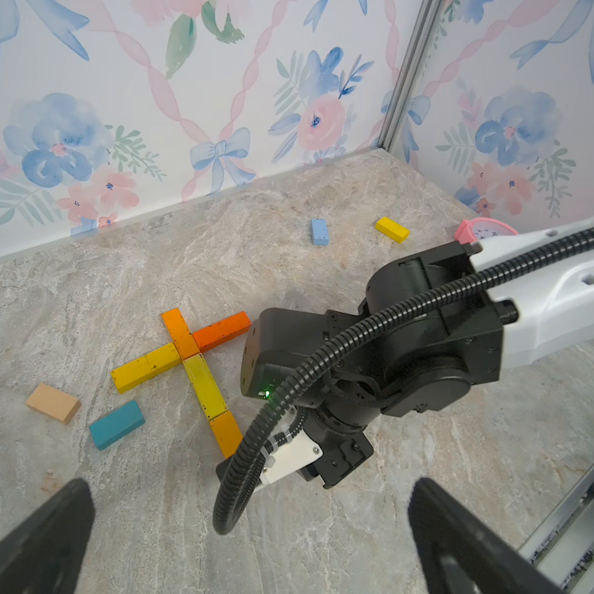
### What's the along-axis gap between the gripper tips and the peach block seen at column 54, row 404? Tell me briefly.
25.5 cm along the approach axis.

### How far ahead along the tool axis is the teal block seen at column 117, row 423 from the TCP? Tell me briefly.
About 23.7 cm, forward only.

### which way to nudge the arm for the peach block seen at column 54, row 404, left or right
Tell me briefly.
I'm going with left.

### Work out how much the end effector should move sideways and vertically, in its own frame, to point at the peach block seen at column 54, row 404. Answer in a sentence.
It's 24.9 cm left and 20.7 cm down in the gripper's frame.

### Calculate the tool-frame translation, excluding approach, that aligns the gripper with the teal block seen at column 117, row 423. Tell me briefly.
Move 16.6 cm left and 22.0 cm down.

